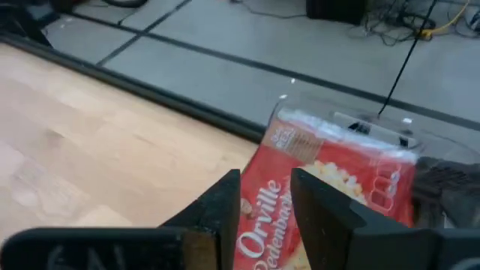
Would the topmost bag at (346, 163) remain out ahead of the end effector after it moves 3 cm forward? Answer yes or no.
Yes.

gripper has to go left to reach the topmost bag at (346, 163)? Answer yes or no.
No.

